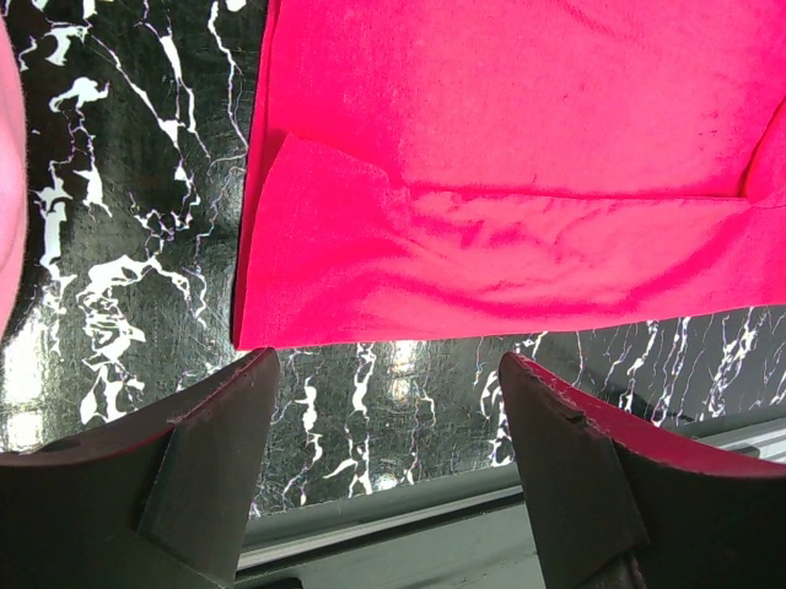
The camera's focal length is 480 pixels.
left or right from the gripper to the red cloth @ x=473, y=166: right
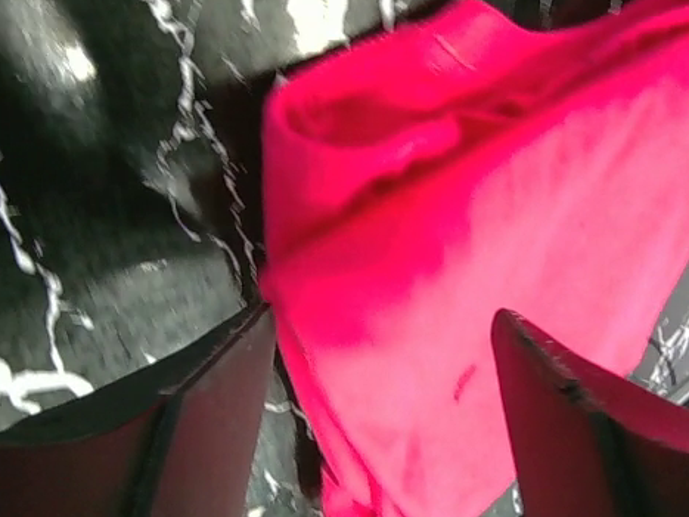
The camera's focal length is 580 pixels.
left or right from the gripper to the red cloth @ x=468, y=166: right
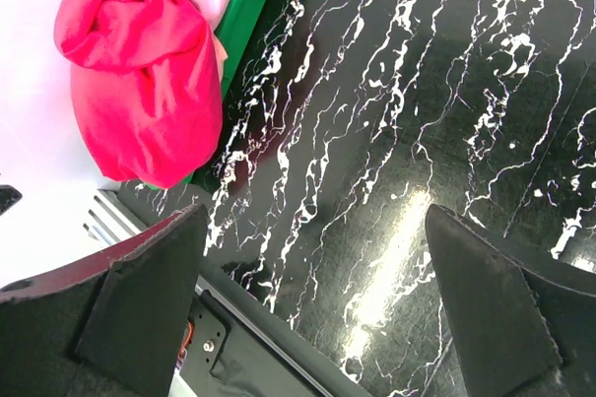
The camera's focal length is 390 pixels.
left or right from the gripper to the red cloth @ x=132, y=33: left
